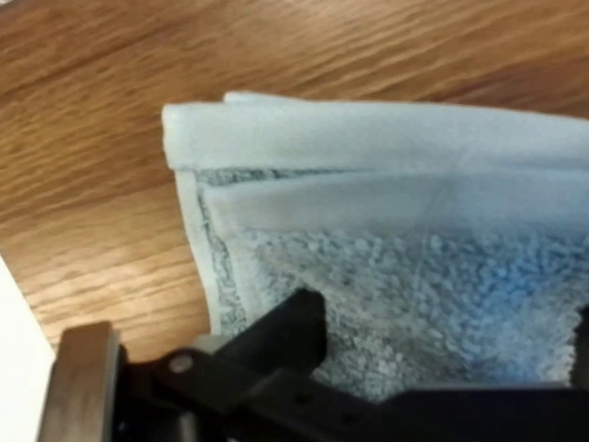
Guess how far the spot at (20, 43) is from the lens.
150mm
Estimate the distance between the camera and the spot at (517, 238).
125mm
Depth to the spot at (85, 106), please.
152mm
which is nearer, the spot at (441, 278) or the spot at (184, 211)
the spot at (441, 278)
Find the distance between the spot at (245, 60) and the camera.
134mm
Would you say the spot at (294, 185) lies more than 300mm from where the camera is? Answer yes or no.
no
